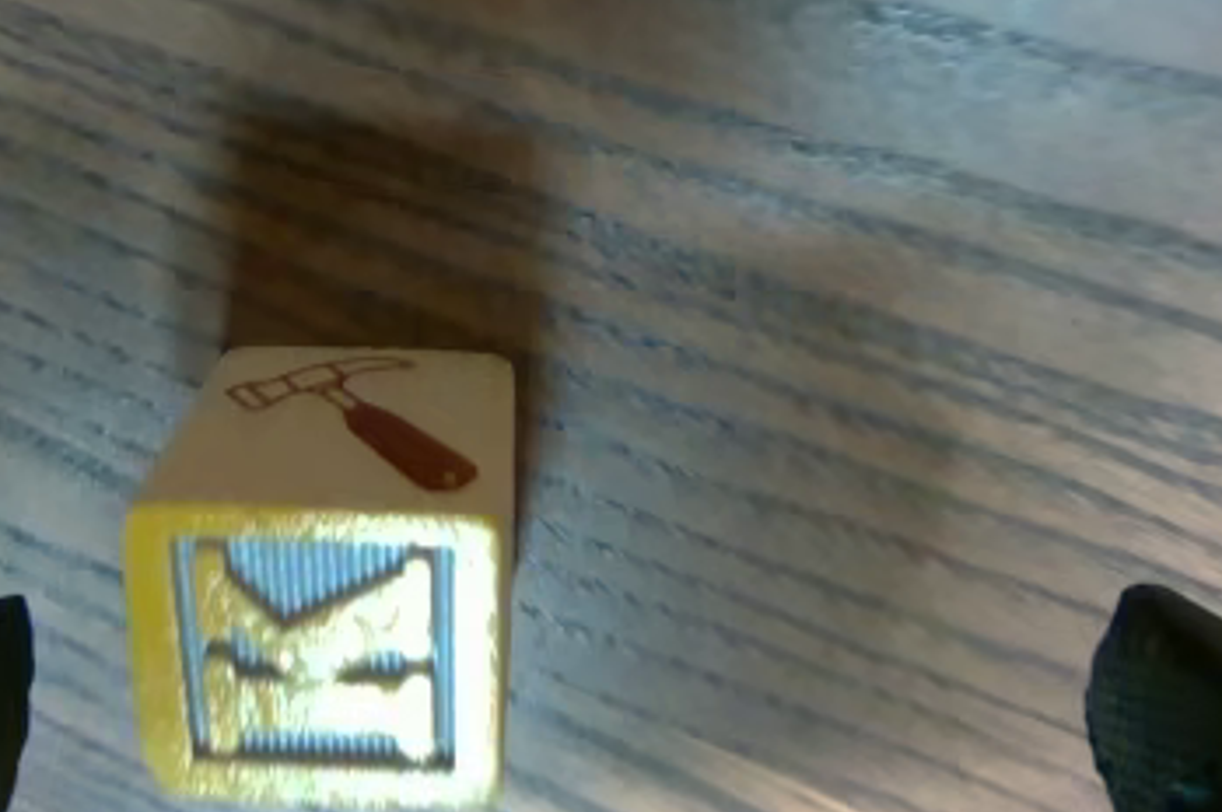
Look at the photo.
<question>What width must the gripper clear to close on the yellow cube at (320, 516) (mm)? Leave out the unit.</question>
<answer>30</answer>
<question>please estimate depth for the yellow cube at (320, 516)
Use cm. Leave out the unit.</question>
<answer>8.8</answer>
